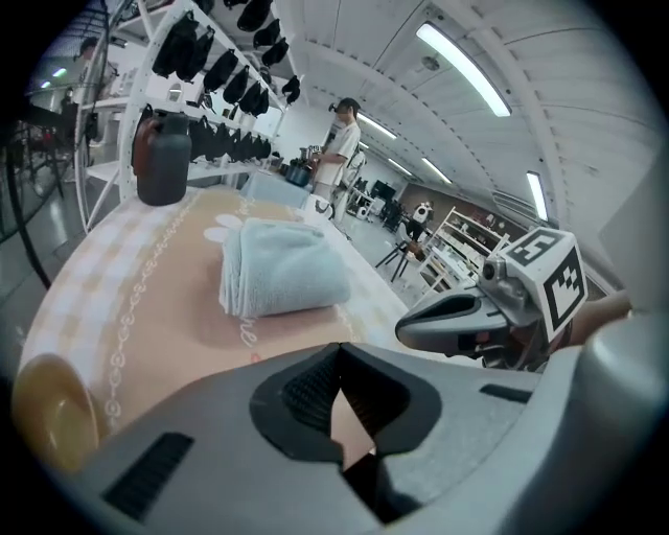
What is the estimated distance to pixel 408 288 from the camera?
2442 millimetres

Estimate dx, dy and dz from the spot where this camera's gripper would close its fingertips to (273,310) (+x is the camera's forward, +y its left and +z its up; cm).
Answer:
(9.0, 9.3, -1.0)

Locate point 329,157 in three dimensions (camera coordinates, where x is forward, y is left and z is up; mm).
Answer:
(1277, 61, 976)

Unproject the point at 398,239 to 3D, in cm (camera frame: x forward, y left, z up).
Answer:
(242.7, -100.1, 39.3)

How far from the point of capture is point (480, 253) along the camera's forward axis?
10.232 ft

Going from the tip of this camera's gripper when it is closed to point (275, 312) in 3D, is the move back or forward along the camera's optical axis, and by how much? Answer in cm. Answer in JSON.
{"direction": "forward", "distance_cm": 9.6}

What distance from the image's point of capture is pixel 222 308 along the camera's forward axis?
18.1 cm

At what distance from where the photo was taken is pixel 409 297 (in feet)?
7.409

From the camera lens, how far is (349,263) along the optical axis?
1.496ft

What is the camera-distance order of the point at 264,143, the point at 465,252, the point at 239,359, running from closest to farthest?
the point at 239,359 < the point at 264,143 < the point at 465,252

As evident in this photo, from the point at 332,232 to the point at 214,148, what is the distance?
1.035 m

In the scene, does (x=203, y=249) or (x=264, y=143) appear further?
(x=264, y=143)

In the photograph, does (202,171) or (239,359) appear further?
(202,171)

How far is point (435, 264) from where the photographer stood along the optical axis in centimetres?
222.2

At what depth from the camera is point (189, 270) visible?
7.62 inches

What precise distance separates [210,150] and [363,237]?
130.62 inches

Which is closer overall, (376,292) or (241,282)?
(241,282)

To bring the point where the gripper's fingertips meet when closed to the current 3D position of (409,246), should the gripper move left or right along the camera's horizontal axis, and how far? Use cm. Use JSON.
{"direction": "right", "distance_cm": 108.4}

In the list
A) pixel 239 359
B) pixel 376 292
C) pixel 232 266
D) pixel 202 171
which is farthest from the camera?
pixel 202 171

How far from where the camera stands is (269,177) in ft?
4.686

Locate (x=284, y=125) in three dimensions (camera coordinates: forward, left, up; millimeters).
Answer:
(3980, 1662, 4462)

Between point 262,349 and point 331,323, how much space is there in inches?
4.65

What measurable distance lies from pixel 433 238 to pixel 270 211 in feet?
17.092

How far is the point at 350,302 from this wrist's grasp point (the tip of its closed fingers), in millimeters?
213

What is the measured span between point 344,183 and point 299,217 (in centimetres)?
115.9

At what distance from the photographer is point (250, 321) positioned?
0.190 m

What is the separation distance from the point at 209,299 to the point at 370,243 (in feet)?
11.648
